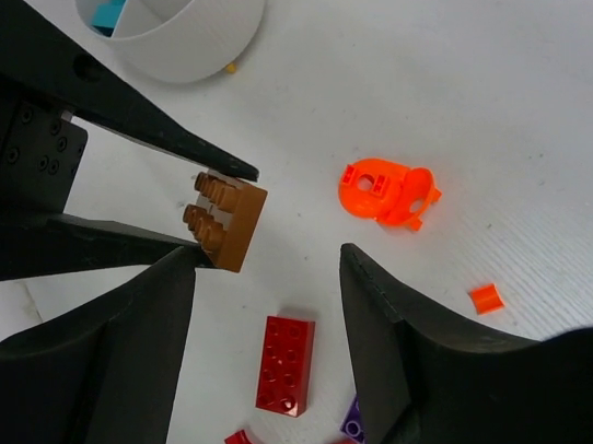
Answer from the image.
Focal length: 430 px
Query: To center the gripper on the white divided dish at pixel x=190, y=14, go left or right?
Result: My answer: left.
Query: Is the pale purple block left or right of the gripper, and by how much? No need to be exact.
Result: Something like 5 cm to the right.
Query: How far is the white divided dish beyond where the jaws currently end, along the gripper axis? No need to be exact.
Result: 23 cm forward.
